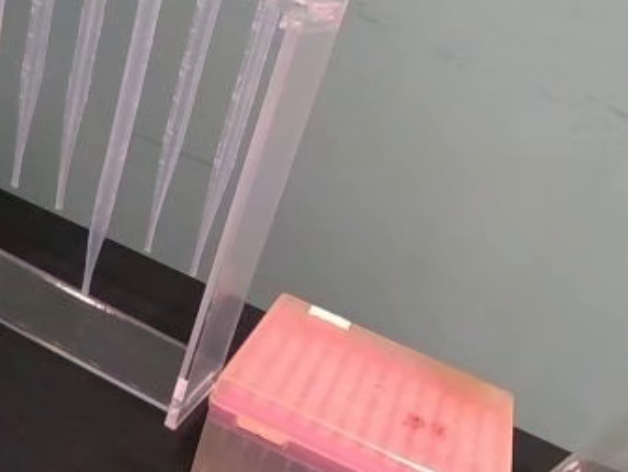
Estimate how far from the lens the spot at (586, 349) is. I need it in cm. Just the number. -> 72.9
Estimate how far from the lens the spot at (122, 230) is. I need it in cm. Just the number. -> 82.5
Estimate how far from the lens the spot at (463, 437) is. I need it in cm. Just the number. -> 28.4
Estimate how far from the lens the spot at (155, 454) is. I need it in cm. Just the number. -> 29.4
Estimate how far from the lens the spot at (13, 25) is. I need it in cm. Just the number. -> 76.7
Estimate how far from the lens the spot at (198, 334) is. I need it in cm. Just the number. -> 29.6
